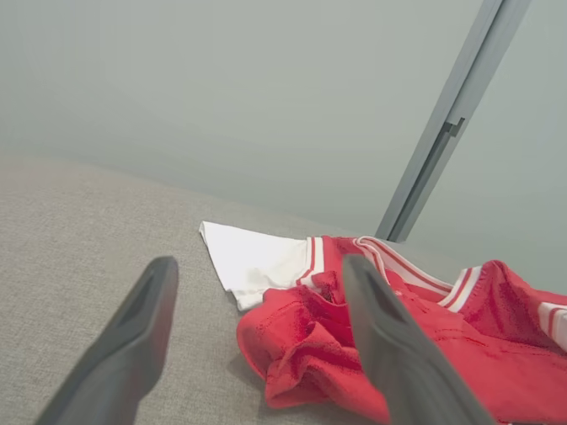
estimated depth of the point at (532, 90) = 71.2cm
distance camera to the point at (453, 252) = 85.4cm
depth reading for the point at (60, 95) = 65.9cm
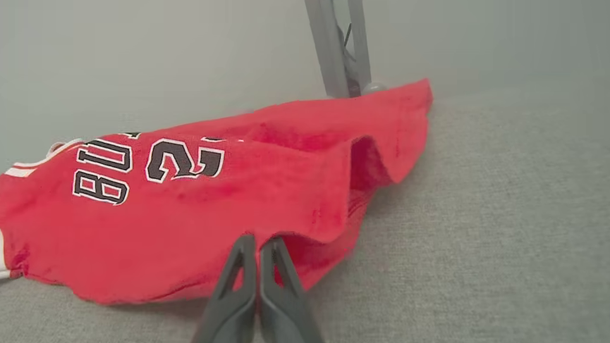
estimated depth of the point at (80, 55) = 52.3cm
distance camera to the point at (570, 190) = 19.0cm
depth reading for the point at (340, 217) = 14.9cm
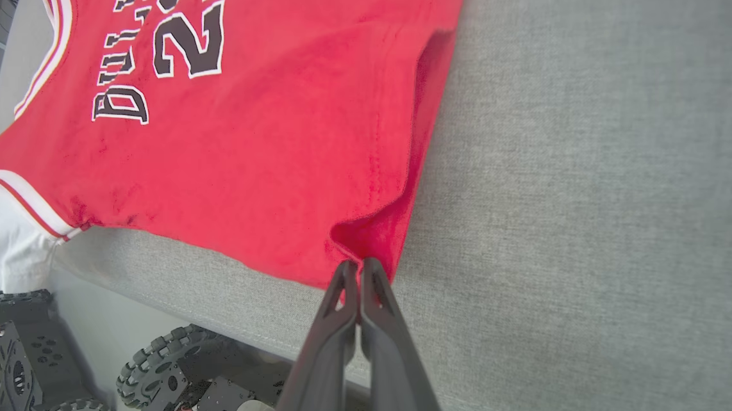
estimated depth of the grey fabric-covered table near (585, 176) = 12.1cm
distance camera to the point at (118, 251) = 23.0cm
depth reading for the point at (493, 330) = 12.6cm
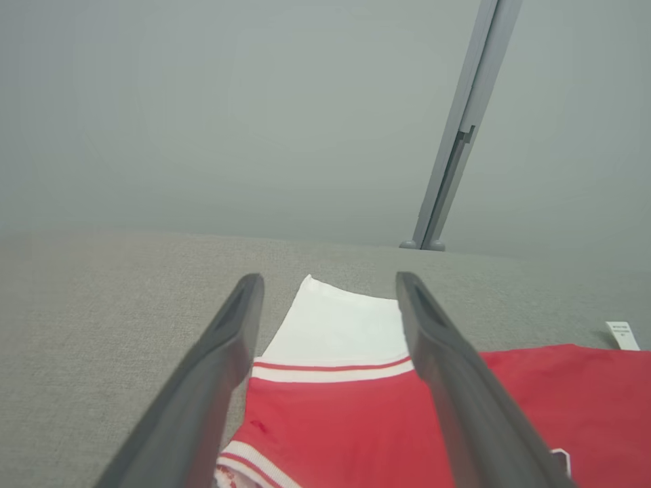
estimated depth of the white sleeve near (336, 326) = 28.9cm
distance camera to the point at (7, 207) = 62.9cm
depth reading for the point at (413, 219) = 72.7cm
